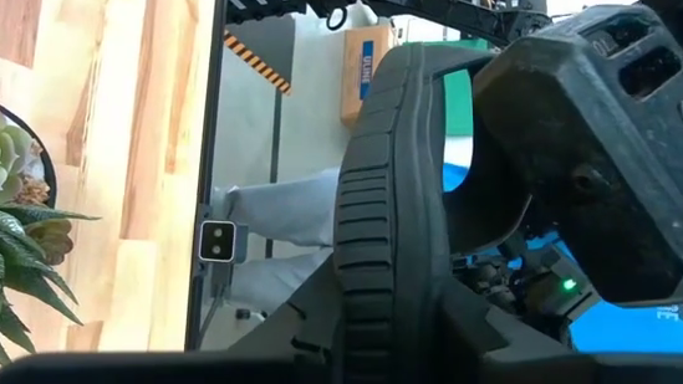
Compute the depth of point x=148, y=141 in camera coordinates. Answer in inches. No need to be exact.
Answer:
16 inches.
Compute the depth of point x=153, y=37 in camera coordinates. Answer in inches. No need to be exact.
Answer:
16 inches.
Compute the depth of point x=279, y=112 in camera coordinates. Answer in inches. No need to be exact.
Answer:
89 inches.
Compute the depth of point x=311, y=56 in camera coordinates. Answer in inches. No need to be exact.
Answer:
106 inches.
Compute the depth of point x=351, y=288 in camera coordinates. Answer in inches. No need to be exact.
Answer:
3 inches.
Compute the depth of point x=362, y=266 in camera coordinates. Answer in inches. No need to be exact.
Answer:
3 inches.
